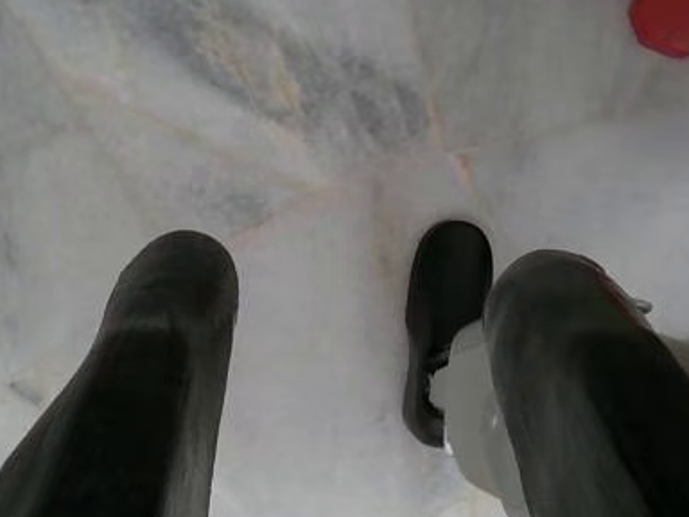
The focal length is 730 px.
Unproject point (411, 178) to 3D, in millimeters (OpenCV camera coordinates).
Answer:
(60, -70, 647)

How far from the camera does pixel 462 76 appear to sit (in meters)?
0.641

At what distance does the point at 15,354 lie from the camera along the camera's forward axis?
65.3cm

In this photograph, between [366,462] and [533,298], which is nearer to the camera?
[533,298]

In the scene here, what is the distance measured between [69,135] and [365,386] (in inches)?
13.64

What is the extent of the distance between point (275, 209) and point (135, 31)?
0.647 ft

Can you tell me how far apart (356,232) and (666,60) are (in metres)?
0.312

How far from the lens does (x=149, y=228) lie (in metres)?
0.642

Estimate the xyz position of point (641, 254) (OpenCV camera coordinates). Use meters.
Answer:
(0.267, -0.004, 0.664)

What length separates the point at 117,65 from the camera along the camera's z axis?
628mm

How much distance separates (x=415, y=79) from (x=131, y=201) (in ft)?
0.893

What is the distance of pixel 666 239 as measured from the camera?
0.664 metres

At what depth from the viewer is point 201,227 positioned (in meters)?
0.642

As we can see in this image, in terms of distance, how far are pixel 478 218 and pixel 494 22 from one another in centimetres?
17.1

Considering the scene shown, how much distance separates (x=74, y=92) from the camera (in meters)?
0.630

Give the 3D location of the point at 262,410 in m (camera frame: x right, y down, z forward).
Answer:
(-0.074, 0.138, 0.658)

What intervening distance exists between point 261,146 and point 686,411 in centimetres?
58.9

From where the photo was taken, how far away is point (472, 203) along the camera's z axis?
65.1cm

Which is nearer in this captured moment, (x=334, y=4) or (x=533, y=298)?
(x=533, y=298)

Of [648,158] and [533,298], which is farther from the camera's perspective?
[648,158]

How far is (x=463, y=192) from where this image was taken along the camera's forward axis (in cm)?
65.0
